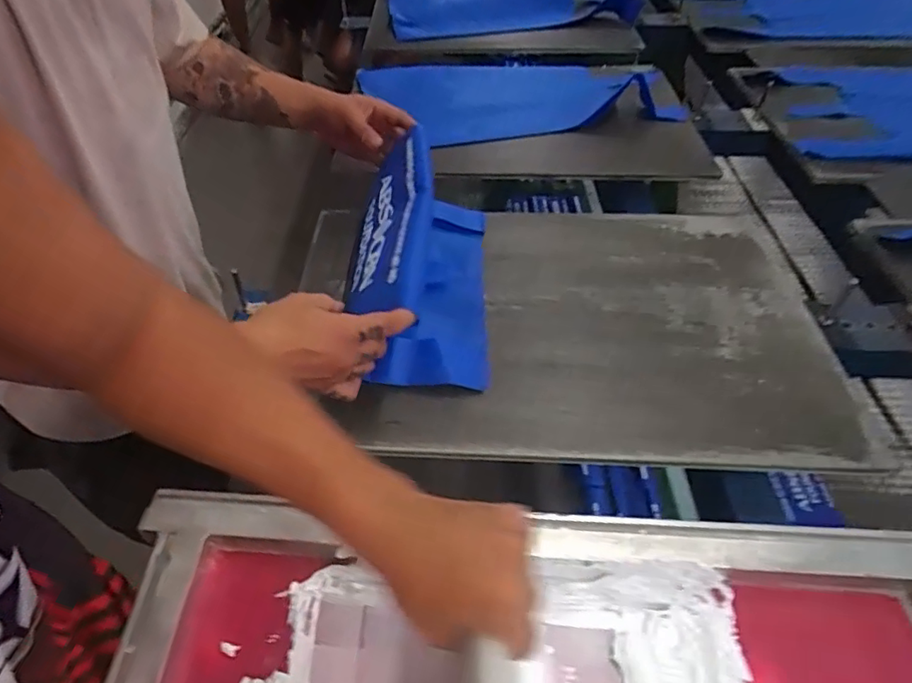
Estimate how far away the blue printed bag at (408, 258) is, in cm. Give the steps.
Edge pixels: (416, 125), (426, 387)
Real size ≈ 31.5 cm
Apparent size = √((426 − 416)² + (387 − 125)²) = 262 px
Focal length ≈ 570 px
Distance from the camera = focal length × real size ÷ apparent size = 570 × 31.5 ÷ 262 = 68.5 cm
